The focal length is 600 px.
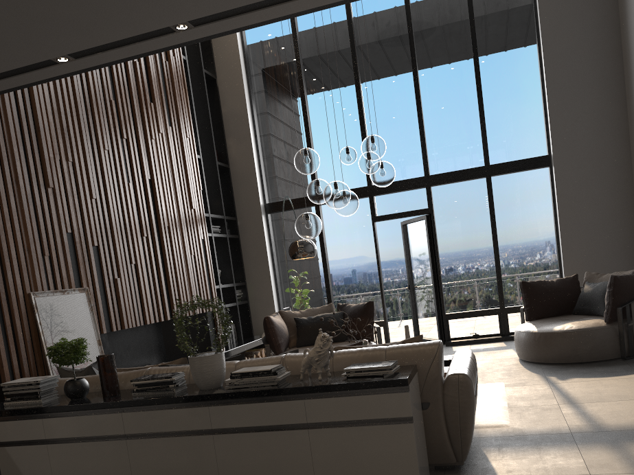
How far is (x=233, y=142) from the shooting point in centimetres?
970

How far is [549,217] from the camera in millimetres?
8641

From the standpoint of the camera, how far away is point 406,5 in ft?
30.1

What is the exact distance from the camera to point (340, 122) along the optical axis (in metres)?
9.52

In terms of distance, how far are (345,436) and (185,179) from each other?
5.37 meters

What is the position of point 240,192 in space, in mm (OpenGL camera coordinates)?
(-1206, 687, -9659)

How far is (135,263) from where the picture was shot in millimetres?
6435

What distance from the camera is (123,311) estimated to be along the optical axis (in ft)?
19.7

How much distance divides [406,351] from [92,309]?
3.31m

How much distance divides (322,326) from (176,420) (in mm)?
4263

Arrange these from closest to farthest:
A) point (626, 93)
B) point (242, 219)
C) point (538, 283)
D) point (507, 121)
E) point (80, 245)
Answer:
point (80, 245) < point (538, 283) < point (626, 93) < point (507, 121) < point (242, 219)

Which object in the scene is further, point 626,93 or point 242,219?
point 242,219

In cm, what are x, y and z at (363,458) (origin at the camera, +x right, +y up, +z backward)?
(25, -117, -307)

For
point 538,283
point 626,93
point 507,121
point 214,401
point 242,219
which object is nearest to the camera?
point 214,401

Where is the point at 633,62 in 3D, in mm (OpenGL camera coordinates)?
(3854, 2104, -7703)

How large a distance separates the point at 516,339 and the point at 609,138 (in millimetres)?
3240

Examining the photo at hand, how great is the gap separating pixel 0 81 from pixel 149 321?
331cm

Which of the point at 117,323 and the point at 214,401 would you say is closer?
the point at 214,401

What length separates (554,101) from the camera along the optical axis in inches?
332

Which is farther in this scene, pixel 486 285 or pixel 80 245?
pixel 486 285

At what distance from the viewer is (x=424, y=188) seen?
914 centimetres

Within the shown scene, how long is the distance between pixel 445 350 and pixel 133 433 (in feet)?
18.8

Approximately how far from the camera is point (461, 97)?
9039mm
